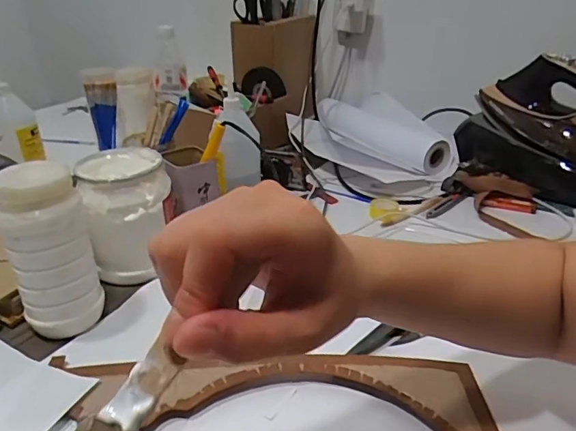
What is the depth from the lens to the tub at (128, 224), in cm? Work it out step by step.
Edges: (122, 147), (122, 285)
Physical size across the view ~ 18.0 cm
Apparent size = 285 - 147 = 138 px
Focal length ~ 470 px
Depth = focal length * physical size / apparent size = 470 * 18.0 / 138 = 61.3 cm
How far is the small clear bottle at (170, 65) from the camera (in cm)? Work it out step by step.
Edges: (170, 25), (170, 94)
Physical size across the view ~ 15.5 cm
Apparent size = 94 - 25 = 69 px
Depth = focal length * physical size / apparent size = 470 * 15.5 / 69 = 105.6 cm
